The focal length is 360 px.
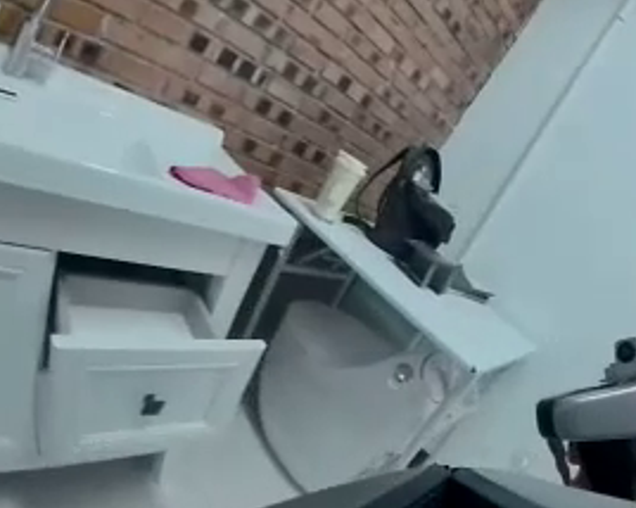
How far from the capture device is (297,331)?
3.897ft

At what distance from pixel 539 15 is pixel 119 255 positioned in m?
2.002

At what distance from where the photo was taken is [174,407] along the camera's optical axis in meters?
0.589

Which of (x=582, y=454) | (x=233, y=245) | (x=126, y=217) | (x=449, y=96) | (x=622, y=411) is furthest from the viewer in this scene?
(x=449, y=96)

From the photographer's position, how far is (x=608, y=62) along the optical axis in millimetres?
1115

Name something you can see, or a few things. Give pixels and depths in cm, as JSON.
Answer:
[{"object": "drawer", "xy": [145, 373], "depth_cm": 52.5}]

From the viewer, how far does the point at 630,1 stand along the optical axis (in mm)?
1071

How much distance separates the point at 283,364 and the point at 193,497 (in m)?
0.482

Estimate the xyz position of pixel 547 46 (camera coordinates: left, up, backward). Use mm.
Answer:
(-996, 1037, -1346)

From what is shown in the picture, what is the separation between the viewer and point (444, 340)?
2.354 ft

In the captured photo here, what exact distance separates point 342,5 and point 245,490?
1.538 m

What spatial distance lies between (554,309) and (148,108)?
57.21 inches

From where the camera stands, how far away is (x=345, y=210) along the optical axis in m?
1.338

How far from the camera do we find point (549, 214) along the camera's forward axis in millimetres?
1190

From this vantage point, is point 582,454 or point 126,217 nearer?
point 582,454

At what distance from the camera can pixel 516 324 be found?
1.190m

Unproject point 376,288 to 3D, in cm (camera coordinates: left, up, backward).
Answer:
(-13.6, -8.2, -85.3)

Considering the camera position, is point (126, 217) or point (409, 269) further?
point (409, 269)
